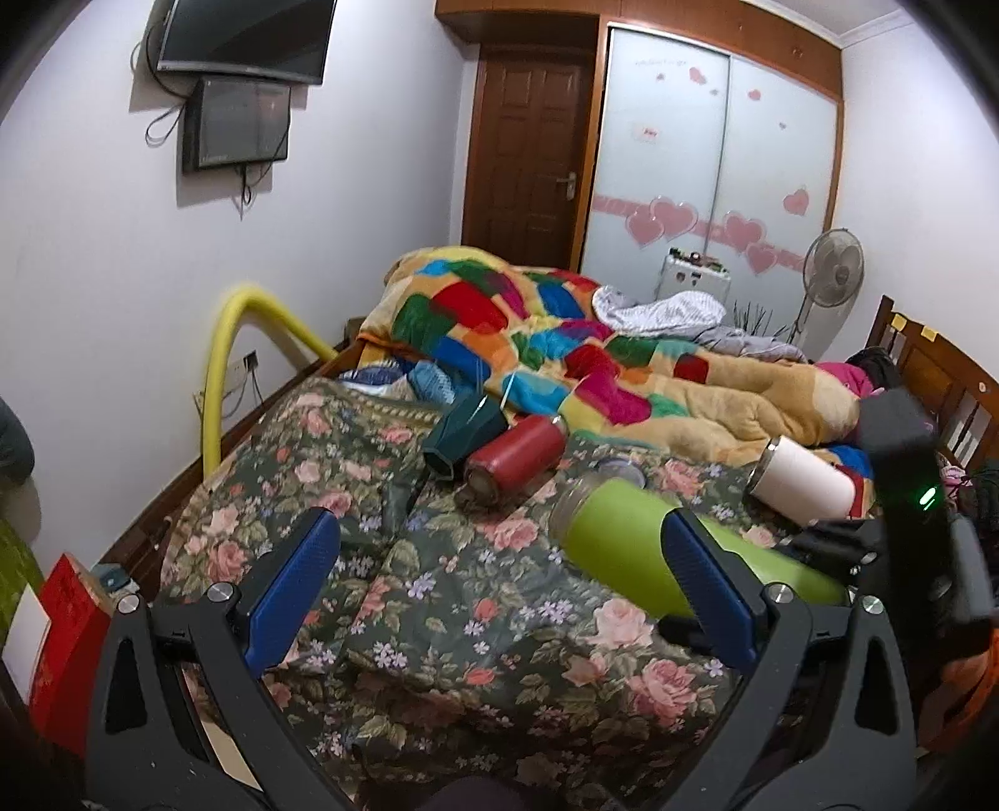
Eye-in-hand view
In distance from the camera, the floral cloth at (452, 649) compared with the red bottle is closer.
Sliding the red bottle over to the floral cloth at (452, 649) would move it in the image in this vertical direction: down.
